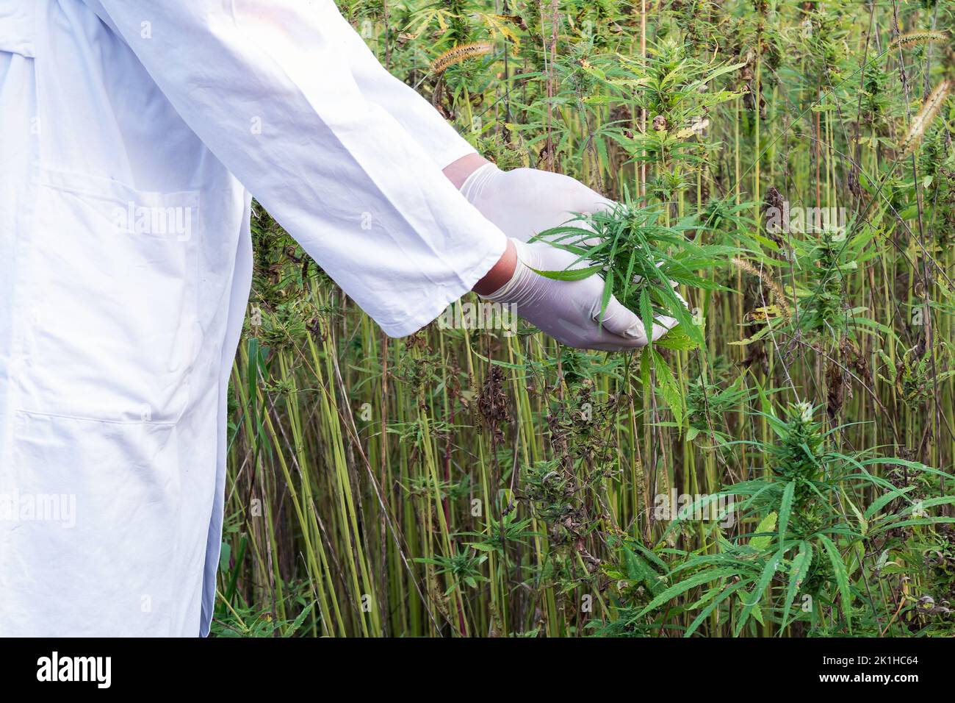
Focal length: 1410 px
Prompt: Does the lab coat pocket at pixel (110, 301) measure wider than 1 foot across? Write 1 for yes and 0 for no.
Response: 0

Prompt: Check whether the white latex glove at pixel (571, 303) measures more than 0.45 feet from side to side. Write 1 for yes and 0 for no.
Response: 0

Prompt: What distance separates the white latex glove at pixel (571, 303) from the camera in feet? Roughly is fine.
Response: 5

